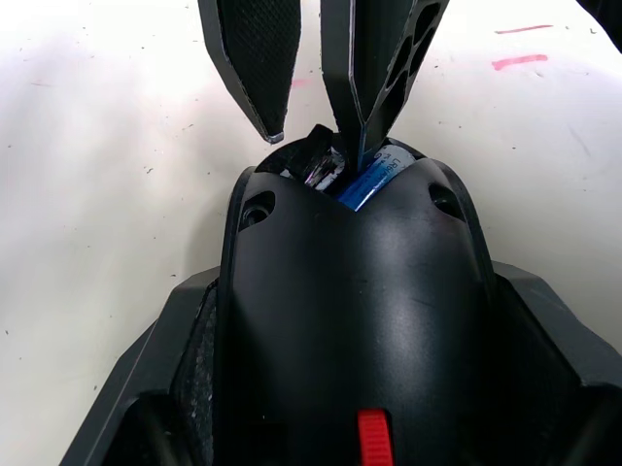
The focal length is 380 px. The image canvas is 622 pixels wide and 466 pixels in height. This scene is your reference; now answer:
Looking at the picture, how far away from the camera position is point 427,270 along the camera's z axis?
76 mm

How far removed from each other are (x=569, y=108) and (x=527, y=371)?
0.338ft

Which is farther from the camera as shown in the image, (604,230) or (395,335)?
(604,230)

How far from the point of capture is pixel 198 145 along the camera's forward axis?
0.131 meters

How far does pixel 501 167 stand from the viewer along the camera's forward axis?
0.116 metres

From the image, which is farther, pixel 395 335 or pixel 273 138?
pixel 273 138

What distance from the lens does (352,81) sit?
0.240 feet

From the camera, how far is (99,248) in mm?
113

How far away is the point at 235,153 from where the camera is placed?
12.7 cm

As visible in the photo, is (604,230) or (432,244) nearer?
(432,244)

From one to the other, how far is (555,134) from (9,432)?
0.565ft

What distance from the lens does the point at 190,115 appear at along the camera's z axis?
14.0 centimetres

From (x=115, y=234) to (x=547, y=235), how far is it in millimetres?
125

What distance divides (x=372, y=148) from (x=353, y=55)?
28 mm

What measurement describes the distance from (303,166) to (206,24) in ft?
0.123

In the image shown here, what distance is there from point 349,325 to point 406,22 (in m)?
0.057

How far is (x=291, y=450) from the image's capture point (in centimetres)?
6.4

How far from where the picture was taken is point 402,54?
7.9cm

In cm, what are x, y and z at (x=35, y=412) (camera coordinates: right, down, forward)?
(-6.7, 4.3, 9.0)

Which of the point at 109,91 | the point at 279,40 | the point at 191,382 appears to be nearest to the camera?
the point at 191,382

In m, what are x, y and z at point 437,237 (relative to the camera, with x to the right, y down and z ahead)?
(0.026, 0.001, 0.080)

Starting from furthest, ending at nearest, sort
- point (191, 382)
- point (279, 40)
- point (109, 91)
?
point (109, 91)
point (279, 40)
point (191, 382)

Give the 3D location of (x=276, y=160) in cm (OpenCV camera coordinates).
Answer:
(-0.9, -1.9, 9.8)
